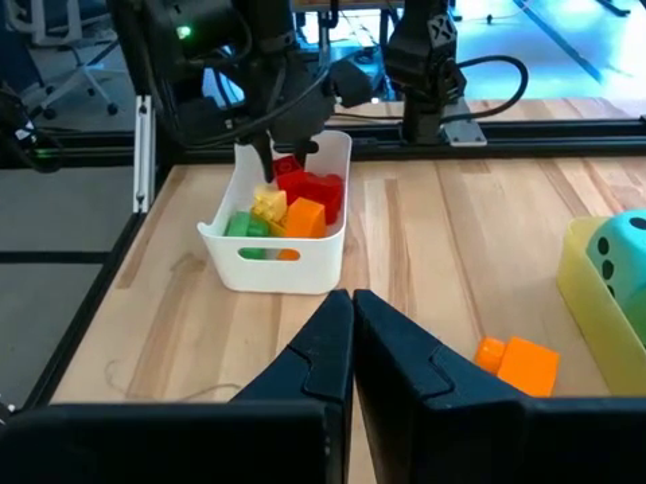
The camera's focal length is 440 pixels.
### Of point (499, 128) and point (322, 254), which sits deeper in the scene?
Point (499, 128)

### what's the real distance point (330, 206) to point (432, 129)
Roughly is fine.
20 cm

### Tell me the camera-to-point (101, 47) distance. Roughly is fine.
316 cm

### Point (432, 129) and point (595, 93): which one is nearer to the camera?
Point (432, 129)

